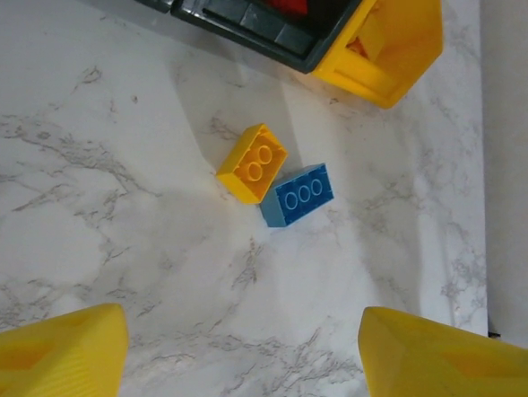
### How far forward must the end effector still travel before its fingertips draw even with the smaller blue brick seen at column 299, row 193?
6.9 inches

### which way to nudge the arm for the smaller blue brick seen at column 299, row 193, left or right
Right

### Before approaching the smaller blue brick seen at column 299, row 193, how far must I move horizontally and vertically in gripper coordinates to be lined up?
Right by 1.7 inches, down by 1.9 inches

